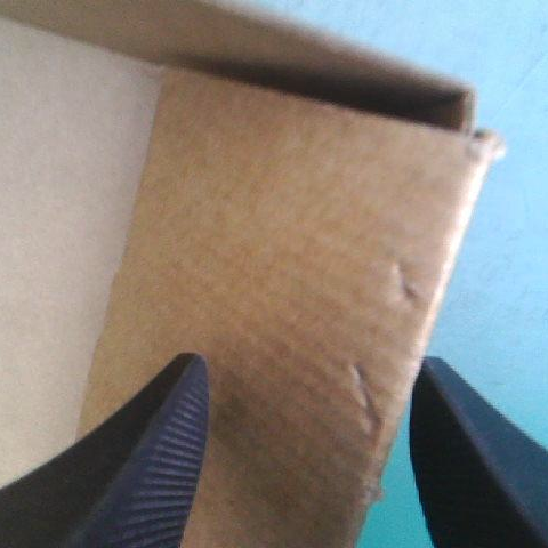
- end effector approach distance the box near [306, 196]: 0.6 cm
